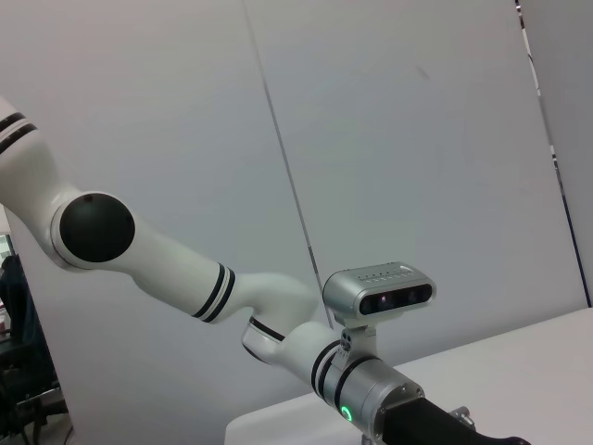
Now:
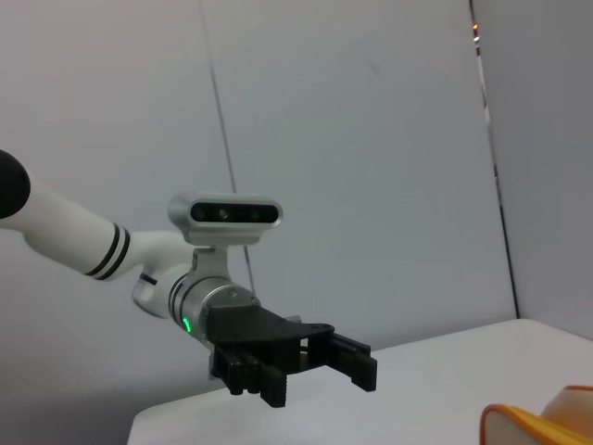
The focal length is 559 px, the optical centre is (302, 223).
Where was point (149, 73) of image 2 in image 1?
[211, 105]
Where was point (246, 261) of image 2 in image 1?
[315, 272]
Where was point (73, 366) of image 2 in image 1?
[166, 382]
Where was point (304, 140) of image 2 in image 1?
[360, 151]
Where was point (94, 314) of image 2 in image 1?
[180, 333]
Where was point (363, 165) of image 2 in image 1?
[420, 169]
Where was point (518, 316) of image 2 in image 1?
[589, 304]
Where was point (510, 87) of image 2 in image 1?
[563, 78]
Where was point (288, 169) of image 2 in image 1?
[347, 180]
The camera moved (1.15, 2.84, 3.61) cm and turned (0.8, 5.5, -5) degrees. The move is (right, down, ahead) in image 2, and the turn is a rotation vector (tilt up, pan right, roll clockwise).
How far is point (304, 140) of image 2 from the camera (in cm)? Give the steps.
In image 1: (360, 151)
Lens distortion: small
Corrected for the turn = (360, 151) rotated by (-0.8, -5.5, 5) degrees = (312, 162)
Disparity in y = 162 - 140 = 22 px
Pixels from centre = 162 - 223 = -61 px
Depth = (focal length * move down - pixels from centre * move ahead) / disparity = (559 * 2.84 - (-61) * 3.61) / 22 = (1587.56 - (-220.21)) / 22 = 1807.77 / 22 = 82.2 cm
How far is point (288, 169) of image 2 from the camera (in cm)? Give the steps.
In image 1: (347, 180)
Lens distortion: small
Corrected for the turn = (347, 180) rotated by (-0.8, -5.5, 5) degrees = (297, 190)
Disparity in y = 190 - 169 = 21 px
Pixels from centre = 190 - 223 = -33 px
Depth = (focal length * move down - pixels from centre * move ahead) / disparity = (559 * 2.84 - (-33) * 3.61) / 21 = (1587.56 - (-119.13)) / 21 = 1706.69 / 21 = 81.3 cm
